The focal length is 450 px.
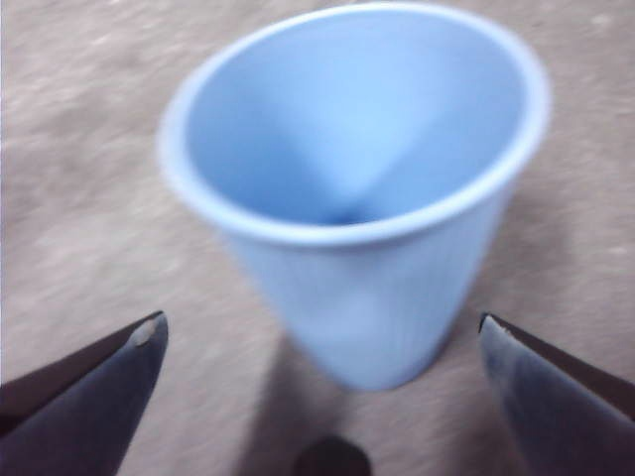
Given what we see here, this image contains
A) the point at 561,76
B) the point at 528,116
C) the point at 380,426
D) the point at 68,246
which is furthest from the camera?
the point at 561,76

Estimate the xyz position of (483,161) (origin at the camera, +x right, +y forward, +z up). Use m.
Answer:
(0.040, 0.112, 0.019)

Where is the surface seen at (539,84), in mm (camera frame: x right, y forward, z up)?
(44, 92, 31)

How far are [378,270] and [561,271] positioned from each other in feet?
0.43

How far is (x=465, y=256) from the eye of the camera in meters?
0.10

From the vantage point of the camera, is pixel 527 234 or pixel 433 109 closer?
pixel 433 109

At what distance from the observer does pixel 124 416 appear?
0.09 meters

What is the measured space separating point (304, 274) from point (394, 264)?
19 mm

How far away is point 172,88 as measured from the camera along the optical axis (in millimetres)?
321

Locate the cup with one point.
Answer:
(358, 218)

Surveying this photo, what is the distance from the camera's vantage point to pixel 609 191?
0.21m

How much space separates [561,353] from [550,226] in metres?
0.13

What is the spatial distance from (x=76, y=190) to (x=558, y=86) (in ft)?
0.94

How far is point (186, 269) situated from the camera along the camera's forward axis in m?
0.21

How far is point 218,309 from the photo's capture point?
0.648 feet

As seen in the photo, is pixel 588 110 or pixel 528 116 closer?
pixel 528 116

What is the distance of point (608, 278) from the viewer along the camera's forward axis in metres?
0.18

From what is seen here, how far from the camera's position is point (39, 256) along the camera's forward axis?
9.24 inches
